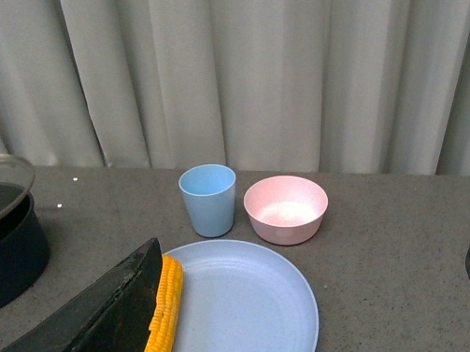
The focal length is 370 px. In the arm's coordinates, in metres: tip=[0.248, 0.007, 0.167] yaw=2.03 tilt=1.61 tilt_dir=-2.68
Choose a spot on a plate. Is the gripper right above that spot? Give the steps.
Plate: at (249, 310)
Spot straight below the gripper: below the picture
Error right in the picture ≈ -0.048 m
Error up in the picture ≈ 0.214 m
Picture right, in the arm's axes = (cos(yaw), sin(yaw)) = (cos(2.03), sin(2.03)) = (-0.443, 0.896)
Picture up, in the arm's axes = (-sin(yaw), cos(yaw)) = (-0.896, -0.443)
Move = error right * picture right + error up * picture up = -0.048 * (-0.443, 0.896) + 0.214 * (-0.896, -0.443) = (-0.170, -0.138) m
Goal = tip + move = (0.248, 0.007) + (-0.170, -0.138) = (0.078, -0.131) m
Distance to move = sqrt((-0.170)^2 + (-0.138)^2) = 0.219 m
Lined up (within 0.02 m)? 0.219 >= 0.02, so no
